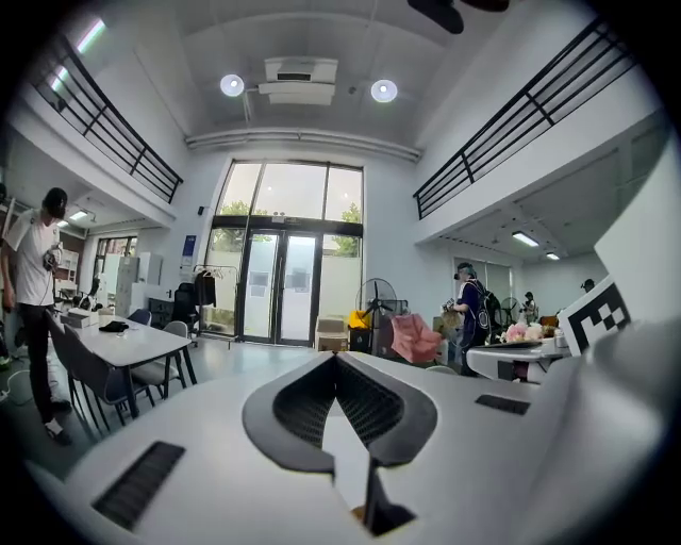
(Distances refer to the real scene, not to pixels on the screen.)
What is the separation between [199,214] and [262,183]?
1.634 meters

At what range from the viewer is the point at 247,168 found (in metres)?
3.430

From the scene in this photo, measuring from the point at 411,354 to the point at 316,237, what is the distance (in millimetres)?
2839

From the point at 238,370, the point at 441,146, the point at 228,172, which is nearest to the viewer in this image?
the point at 238,370

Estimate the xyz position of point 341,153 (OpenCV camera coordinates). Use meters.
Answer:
(0.090, -2.962, 3.471)

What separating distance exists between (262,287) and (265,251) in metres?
0.775

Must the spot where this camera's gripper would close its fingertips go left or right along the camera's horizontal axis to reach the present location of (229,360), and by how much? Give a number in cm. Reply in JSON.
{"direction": "left", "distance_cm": 169.1}

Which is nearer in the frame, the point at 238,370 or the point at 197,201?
the point at 238,370

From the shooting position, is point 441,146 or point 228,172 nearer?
point 441,146

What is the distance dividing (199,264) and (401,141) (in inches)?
225.51

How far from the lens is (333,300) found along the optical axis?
10.963 feet

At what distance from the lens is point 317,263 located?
3381 mm

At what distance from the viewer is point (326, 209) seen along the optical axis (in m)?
3.558

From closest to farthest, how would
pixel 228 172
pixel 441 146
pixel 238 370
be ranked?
1. pixel 238 370
2. pixel 441 146
3. pixel 228 172

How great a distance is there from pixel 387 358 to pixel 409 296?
136.8 centimetres

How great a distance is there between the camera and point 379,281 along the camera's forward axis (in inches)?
100.87

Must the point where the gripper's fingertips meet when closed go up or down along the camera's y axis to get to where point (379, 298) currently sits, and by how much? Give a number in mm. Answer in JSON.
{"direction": "down", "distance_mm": 400}

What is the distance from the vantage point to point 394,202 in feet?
11.606

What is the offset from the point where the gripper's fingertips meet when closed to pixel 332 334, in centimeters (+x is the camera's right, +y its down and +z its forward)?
(-9.0, 98.9, 246.1)

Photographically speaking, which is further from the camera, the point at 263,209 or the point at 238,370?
the point at 263,209

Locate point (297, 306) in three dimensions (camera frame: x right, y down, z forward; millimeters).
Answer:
(-828, 698, 3228)

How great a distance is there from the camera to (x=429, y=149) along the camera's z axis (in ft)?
9.921

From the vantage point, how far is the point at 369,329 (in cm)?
273.9

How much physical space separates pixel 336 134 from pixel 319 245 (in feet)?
8.799

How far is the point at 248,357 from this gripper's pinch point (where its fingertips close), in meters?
2.993

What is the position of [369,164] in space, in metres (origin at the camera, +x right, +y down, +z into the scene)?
(0.827, -2.766, 3.616)

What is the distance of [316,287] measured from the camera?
3309mm
